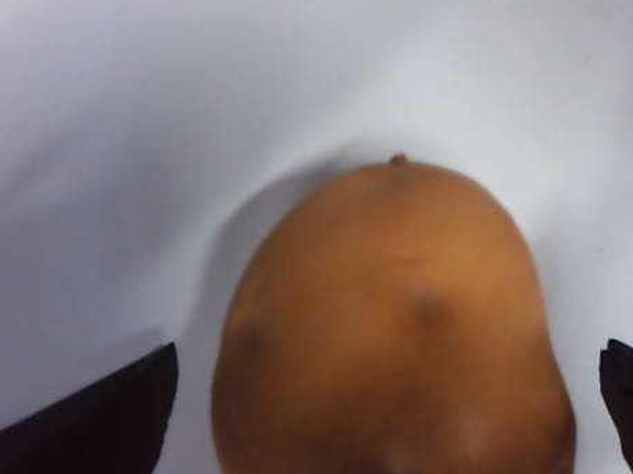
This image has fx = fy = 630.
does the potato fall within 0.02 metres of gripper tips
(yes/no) no
